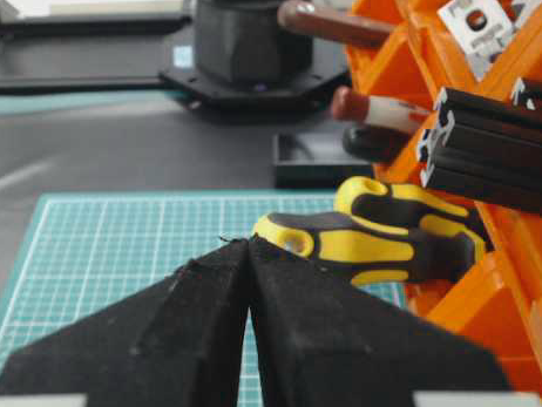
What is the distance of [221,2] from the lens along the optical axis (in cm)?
64.4

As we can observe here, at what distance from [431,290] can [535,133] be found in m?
0.14

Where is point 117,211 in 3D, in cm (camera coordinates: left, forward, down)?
(11.3, 55.8, 0.6)

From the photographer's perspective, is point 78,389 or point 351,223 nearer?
point 78,389

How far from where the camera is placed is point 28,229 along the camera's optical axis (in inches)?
21.35

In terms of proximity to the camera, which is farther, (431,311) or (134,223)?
(134,223)

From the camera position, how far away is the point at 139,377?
72 mm

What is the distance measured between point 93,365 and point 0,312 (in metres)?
0.44

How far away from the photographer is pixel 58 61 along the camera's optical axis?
77.9cm

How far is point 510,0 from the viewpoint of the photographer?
299 millimetres

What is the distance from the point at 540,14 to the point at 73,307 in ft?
1.15

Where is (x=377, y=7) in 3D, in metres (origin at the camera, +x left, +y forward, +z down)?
(-0.068, 0.500, -0.126)

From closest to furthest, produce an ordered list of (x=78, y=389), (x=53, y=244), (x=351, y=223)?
(x=78, y=389) < (x=351, y=223) < (x=53, y=244)

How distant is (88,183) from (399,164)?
11.85 inches

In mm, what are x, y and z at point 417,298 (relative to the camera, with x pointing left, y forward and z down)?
(-59, 309, 38)

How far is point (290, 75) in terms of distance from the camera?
2.268 ft

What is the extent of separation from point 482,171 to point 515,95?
36mm

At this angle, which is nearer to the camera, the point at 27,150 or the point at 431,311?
the point at 431,311

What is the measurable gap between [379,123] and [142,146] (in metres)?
0.29

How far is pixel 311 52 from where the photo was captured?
0.70 meters

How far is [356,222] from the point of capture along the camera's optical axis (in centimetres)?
29.4

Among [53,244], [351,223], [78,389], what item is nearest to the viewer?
[78,389]

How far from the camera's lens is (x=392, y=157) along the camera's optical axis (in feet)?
1.28
